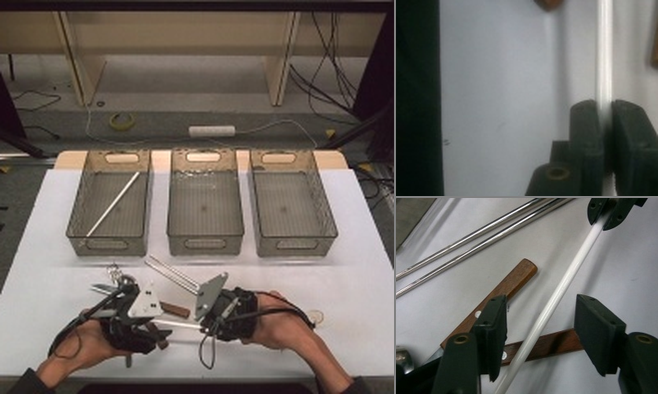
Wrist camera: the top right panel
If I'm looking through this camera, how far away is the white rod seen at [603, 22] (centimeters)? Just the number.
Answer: 9.9
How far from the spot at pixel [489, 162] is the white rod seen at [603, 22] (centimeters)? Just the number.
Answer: 8.4
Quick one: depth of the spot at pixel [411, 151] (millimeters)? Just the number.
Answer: 179
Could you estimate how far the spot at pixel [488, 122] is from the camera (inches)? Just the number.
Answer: 5.8
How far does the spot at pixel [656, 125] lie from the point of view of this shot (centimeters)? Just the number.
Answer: 14.0
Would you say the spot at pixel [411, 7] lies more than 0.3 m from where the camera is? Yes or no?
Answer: no
